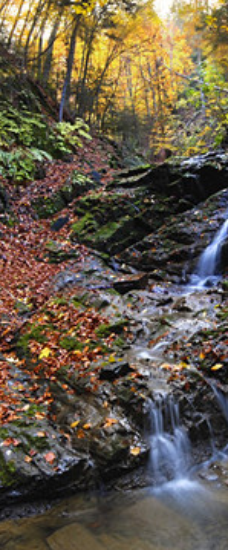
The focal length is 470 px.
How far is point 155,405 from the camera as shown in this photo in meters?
6.47

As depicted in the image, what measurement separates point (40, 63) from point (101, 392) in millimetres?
16861

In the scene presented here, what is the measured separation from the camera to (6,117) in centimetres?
1418

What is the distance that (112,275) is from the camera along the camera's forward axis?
1017cm

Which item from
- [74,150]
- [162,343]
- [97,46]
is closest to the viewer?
[162,343]

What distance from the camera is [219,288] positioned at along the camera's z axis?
29.7 feet

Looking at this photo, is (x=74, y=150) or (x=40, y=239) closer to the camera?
(x=40, y=239)

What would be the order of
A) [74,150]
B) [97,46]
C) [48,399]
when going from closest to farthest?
[48,399] < [74,150] < [97,46]

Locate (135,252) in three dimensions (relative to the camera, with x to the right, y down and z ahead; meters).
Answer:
(0.53, -0.62, 11.11)

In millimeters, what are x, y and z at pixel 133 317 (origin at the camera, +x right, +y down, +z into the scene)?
(386, 697, 8562)

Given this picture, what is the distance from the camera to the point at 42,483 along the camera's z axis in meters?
5.33

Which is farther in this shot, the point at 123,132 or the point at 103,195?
the point at 123,132

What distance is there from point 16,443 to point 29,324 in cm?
250

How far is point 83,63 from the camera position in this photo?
23.2 meters

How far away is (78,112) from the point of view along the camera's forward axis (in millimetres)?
22153

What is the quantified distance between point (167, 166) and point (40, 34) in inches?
415

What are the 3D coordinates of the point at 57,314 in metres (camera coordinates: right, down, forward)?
(-0.93, 0.60, 8.26)

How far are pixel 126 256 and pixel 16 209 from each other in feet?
10.6

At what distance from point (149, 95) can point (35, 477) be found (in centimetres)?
2823

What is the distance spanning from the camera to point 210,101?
14.8m

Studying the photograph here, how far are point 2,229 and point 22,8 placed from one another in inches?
522

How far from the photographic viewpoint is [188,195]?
12.4m

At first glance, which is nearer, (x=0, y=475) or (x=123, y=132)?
(x=0, y=475)
